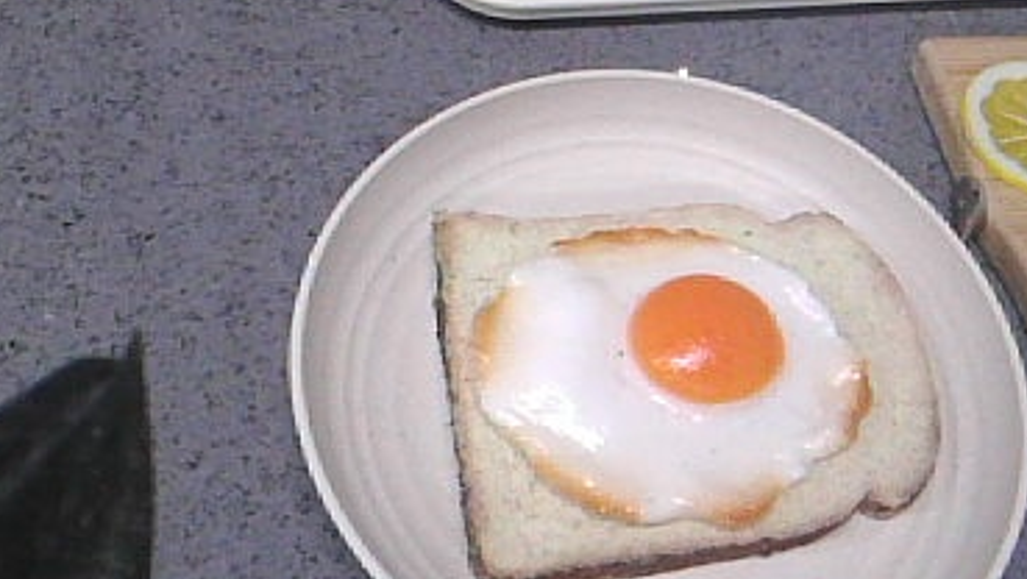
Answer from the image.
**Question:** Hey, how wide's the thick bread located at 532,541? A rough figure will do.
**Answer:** 13 cm

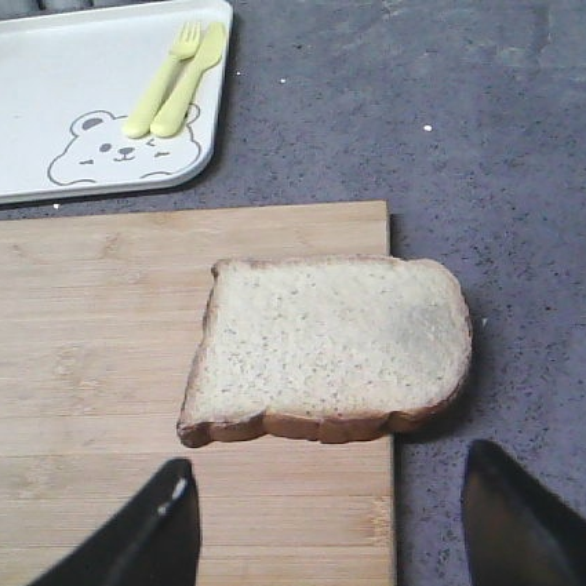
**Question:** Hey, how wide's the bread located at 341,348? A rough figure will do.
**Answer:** 14 cm

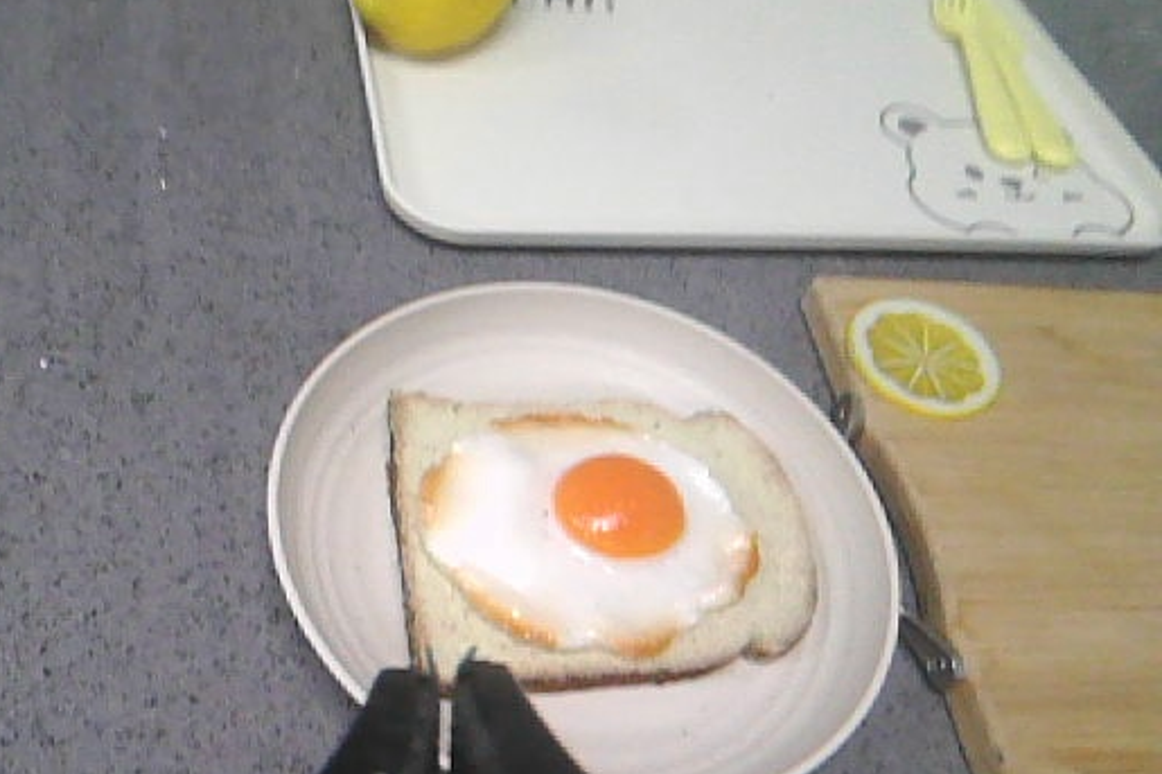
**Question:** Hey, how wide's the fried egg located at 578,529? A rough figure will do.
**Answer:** 11 cm

